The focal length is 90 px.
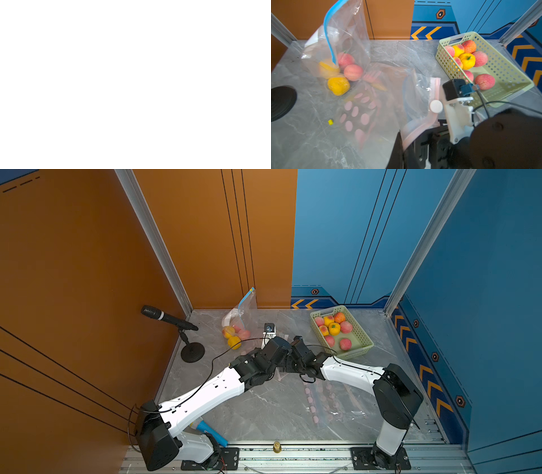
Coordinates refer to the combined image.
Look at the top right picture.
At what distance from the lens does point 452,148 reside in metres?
0.145

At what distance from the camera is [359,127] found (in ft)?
1.004

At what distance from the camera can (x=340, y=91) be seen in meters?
0.322

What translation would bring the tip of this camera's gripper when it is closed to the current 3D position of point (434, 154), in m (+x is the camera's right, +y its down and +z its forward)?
(0.046, 0.050, 0.046)

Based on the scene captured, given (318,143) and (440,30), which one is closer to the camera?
(318,143)

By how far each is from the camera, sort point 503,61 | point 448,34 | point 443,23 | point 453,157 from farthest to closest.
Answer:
point 448,34 > point 443,23 > point 503,61 > point 453,157

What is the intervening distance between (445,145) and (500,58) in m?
0.450

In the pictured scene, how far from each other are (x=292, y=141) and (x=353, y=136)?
0.578 feet

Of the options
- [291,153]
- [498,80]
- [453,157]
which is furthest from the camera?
[498,80]

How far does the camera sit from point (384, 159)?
27.2cm

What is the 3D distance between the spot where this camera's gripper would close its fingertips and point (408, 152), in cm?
2.7

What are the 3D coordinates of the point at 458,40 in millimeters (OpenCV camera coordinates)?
(263, -189, 454)

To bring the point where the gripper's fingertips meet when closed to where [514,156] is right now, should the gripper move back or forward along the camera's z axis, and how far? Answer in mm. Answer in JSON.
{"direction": "back", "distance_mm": 33}

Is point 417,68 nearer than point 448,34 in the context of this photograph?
Yes

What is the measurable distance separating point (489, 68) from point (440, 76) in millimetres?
234

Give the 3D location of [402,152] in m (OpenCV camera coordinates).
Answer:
(-0.001, 0.047, 0.069)

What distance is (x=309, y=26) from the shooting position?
44.7 centimetres

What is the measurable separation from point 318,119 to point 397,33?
48.6cm

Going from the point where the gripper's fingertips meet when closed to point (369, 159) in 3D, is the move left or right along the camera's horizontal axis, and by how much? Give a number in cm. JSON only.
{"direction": "left", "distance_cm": 9.7}

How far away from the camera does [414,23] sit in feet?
1.571

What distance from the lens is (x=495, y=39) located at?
59.8 cm

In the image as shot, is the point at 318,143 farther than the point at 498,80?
No

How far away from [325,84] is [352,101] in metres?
0.140

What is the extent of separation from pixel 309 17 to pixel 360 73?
347 millimetres

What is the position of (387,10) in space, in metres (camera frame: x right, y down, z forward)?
(-0.073, -0.301, 0.423)

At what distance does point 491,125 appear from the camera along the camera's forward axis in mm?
80

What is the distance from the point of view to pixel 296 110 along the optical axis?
1.047 ft
